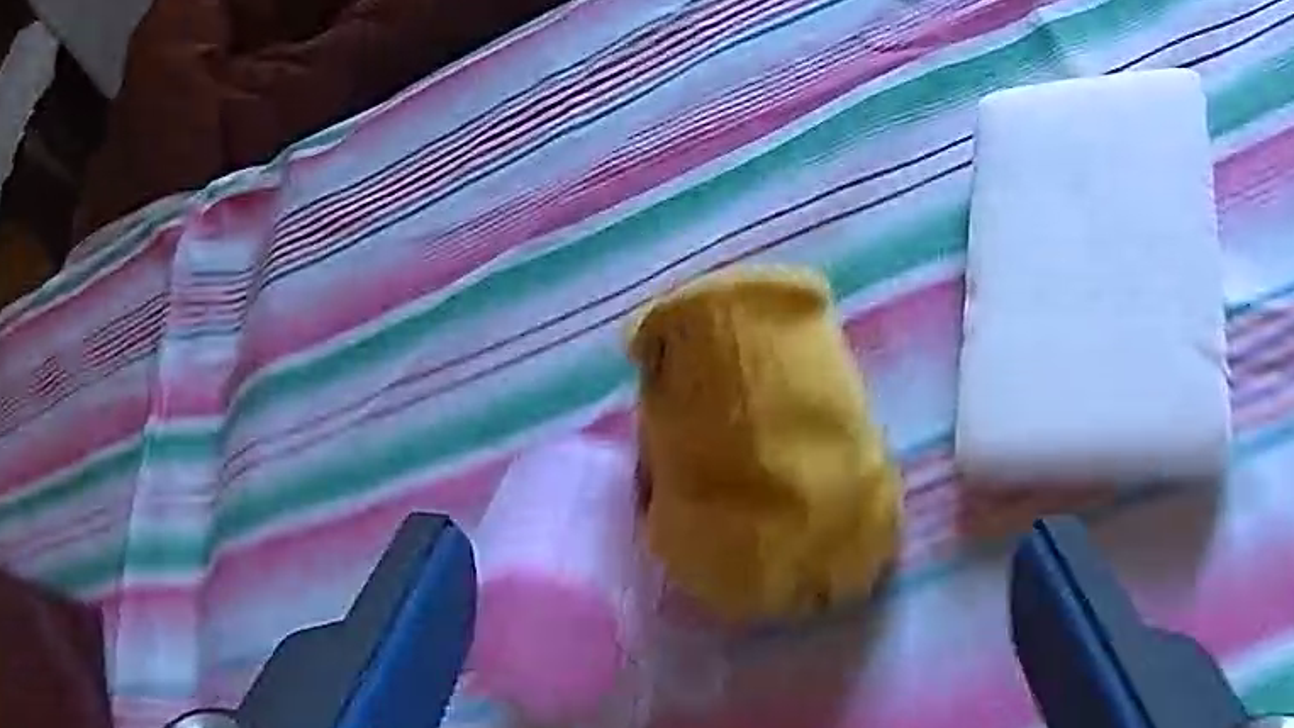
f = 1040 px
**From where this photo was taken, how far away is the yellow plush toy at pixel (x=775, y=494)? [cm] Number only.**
18.1

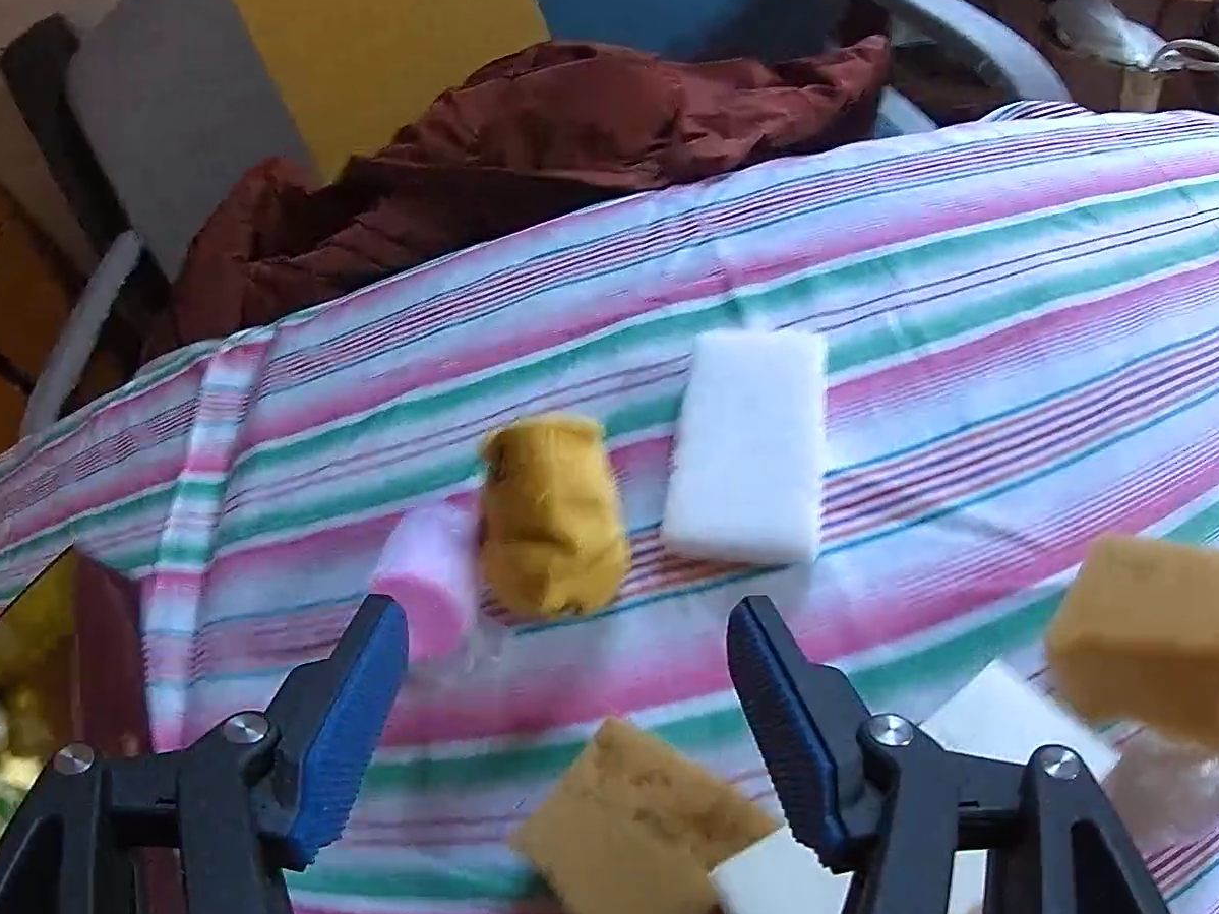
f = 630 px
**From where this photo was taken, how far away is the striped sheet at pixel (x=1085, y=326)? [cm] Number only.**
21.7

